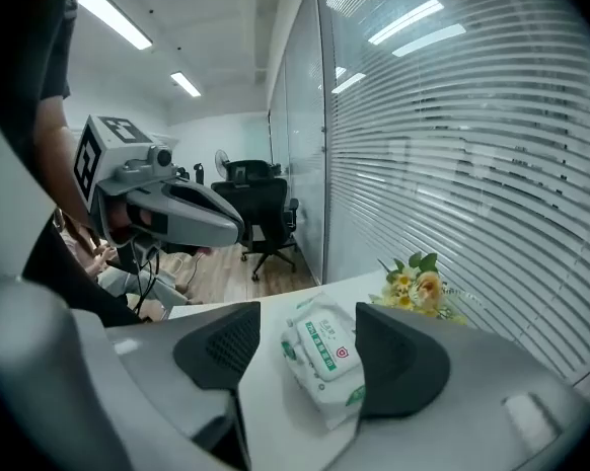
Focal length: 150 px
The spot at (242, 164) appears at a camera distance of 87.6 cm.
The estimated depth of the wet wipes pack at (325, 360) from the camera is 18.4 cm.
Between the spot at (303, 272) and the spot at (176, 300), the lens is nearest to the spot at (176, 300).
Between the spot at (363, 277) and the spot at (192, 165), the one more in the foreground is the spot at (363, 277).
The distance from the wet wipes pack at (325, 360) to the spot at (303, 272) is 136.1 cm.
Looking through the camera, the spot at (314, 193) is about 106.4 cm away.
